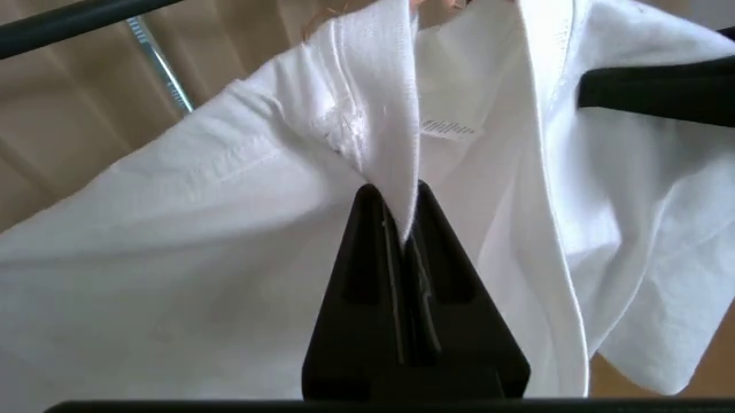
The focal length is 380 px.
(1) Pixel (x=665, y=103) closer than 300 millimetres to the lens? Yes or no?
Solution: yes
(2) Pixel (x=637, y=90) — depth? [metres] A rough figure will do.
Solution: 0.19
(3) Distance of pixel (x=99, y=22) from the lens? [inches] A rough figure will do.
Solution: 11
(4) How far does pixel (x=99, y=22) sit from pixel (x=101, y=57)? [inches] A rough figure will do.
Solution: 13
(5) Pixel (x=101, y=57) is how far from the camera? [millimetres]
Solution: 537
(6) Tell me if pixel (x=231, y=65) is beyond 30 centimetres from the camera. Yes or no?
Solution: yes
